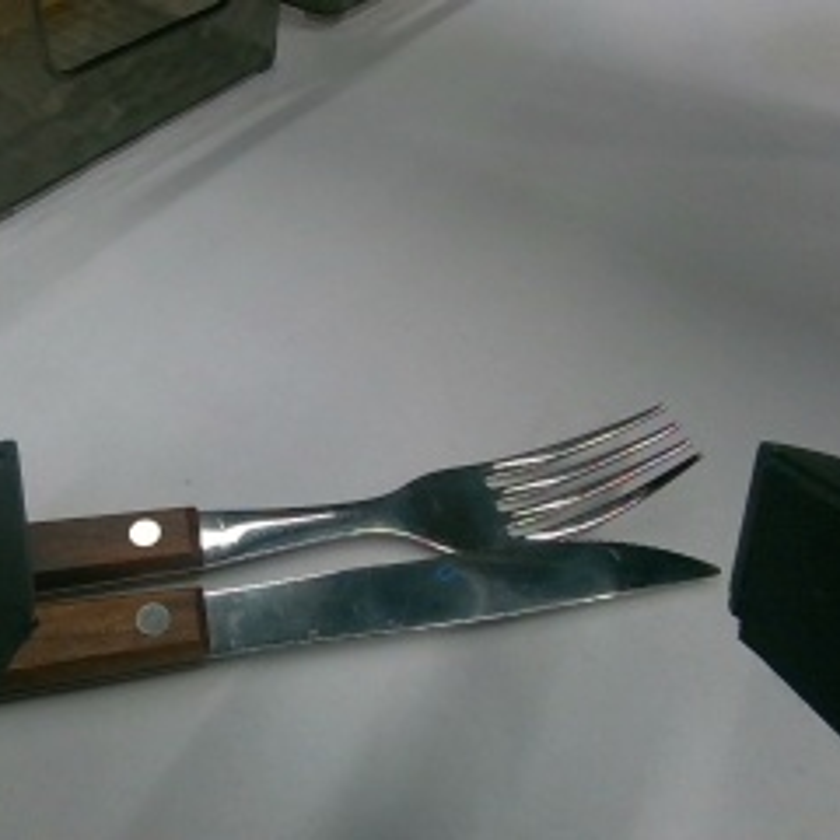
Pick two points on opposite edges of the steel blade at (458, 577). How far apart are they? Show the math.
Actual size ≈ 1.4 cm
Edges: (455, 554), (464, 620)
Apparent size = √((464 - 455)² + (620 - 554)²) = 67 px
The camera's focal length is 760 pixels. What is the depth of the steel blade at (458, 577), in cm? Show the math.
Depth = focal length × actual size / apparent size = 760 × 1.4 / 67 = 15.9 cm
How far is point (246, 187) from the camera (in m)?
0.240
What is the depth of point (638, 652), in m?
0.150
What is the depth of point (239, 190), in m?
0.239
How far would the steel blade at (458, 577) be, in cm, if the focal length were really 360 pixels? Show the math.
Depth = focal length × actual size / apparent size = 360 × 1.4 / 67 = 7.5 cm
